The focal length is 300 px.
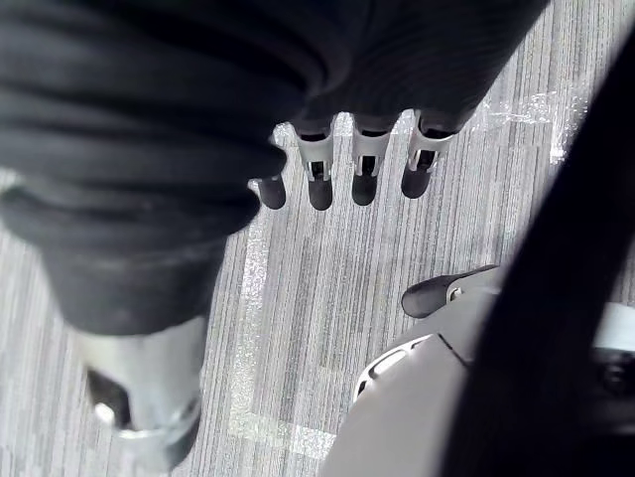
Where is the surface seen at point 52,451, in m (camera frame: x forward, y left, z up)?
(0.655, 0.577, -0.450)

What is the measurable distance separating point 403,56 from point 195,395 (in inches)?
3.71

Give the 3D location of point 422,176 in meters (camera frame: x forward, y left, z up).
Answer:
(0.156, -0.059, 0.038)

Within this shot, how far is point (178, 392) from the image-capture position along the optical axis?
68 mm

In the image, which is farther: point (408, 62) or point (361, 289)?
point (361, 289)

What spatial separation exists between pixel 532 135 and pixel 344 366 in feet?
1.672

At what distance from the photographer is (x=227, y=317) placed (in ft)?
1.973

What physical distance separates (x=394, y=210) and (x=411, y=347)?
36.7cm

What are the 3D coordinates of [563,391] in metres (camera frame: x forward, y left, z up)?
(0.117, -0.100, -0.056)

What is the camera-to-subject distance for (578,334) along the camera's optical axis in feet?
0.420

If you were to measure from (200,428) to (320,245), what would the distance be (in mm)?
432

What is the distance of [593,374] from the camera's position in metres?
0.118

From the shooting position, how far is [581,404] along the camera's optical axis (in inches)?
4.52

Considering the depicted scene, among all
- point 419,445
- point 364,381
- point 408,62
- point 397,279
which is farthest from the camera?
point 397,279

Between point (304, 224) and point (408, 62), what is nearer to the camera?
point (408, 62)

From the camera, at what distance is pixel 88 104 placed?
43 mm

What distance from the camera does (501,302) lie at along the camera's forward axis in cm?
16.4

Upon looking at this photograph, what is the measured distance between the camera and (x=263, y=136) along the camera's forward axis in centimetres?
6.0

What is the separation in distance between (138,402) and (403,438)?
0.097 meters

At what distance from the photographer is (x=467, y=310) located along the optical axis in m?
0.221

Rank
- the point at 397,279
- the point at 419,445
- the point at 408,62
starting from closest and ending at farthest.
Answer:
the point at 408,62 → the point at 419,445 → the point at 397,279

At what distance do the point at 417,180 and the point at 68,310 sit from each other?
0.154 metres

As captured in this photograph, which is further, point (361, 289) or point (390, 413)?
point (361, 289)
